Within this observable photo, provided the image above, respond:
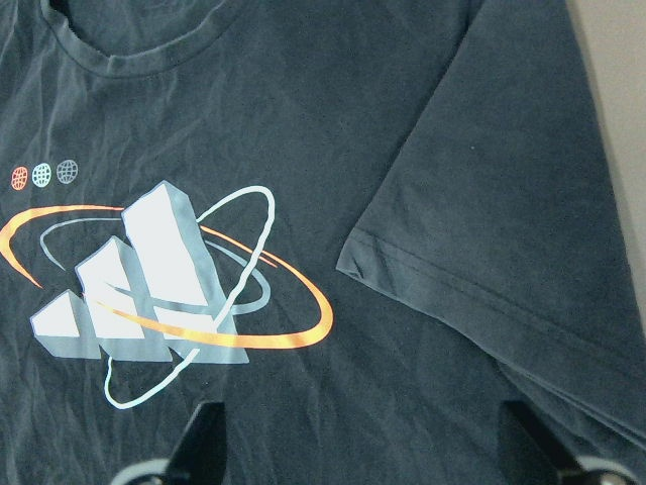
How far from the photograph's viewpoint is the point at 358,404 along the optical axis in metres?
0.249

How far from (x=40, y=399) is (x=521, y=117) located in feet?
1.132

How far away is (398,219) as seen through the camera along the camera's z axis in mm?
249

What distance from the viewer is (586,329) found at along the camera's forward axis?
20.5 centimetres

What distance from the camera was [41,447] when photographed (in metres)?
0.310

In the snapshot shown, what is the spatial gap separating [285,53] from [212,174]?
0.088 metres

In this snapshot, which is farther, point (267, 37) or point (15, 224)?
point (15, 224)

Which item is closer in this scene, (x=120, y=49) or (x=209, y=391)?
(x=209, y=391)

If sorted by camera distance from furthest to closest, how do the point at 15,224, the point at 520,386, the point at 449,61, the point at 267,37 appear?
the point at 15,224 > the point at 267,37 > the point at 449,61 > the point at 520,386

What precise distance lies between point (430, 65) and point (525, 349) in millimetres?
157

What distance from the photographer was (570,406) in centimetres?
20.9

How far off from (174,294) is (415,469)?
0.566ft

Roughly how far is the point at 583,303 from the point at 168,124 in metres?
0.264

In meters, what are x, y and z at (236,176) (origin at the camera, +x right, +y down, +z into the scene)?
(-0.054, -0.040, 0.289)

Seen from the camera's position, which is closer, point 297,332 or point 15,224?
point 297,332

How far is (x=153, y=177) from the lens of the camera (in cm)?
30.8

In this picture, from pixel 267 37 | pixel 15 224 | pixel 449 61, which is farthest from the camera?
pixel 15 224

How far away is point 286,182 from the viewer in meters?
0.278

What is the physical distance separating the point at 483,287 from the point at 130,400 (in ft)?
0.739

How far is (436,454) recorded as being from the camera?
0.234m

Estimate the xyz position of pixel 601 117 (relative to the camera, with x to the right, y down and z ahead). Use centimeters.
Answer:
(13.9, -6.2, 23.5)

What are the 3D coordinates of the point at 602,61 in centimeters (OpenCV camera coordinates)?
(14.2, -9.2, 23.8)

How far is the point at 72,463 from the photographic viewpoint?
30.2 cm
